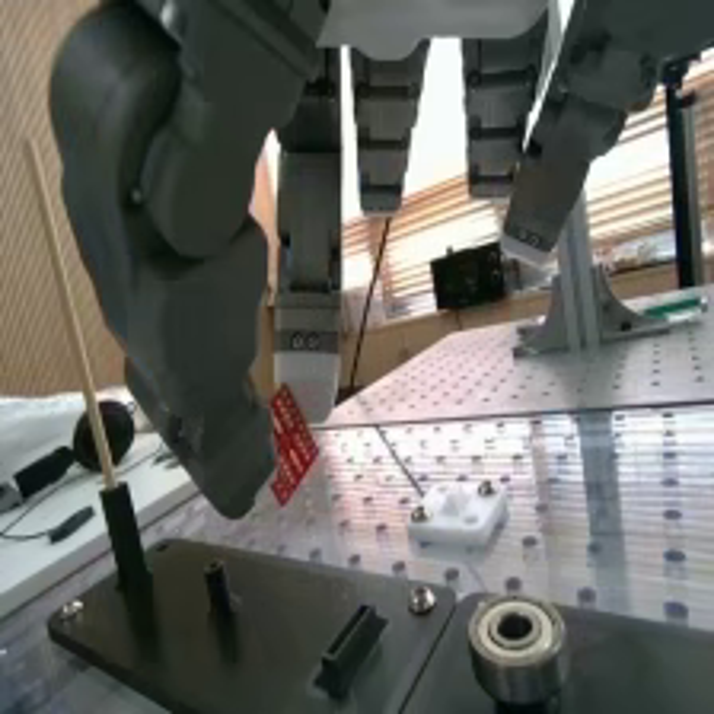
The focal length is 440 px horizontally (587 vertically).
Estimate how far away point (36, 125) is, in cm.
222.1
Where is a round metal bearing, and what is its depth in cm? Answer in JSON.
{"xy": [517, 645], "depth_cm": 10.7}
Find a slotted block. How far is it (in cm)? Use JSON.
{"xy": [352, 651], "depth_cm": 13.9}
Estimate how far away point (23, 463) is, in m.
0.850
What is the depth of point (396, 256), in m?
3.104
